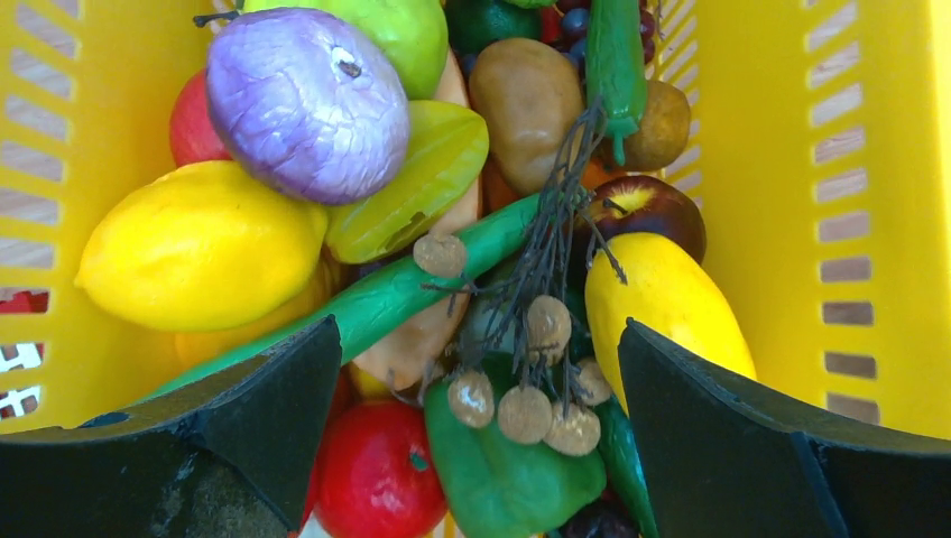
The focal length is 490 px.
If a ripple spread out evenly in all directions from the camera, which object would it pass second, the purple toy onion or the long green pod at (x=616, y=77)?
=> the long green pod
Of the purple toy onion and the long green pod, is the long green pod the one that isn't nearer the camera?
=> yes
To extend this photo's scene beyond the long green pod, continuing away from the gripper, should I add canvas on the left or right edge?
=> right
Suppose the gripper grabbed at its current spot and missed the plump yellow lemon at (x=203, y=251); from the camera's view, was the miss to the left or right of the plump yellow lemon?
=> right
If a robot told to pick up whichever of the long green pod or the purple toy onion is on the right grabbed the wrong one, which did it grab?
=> the purple toy onion
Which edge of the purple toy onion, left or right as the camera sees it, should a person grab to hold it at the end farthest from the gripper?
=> left
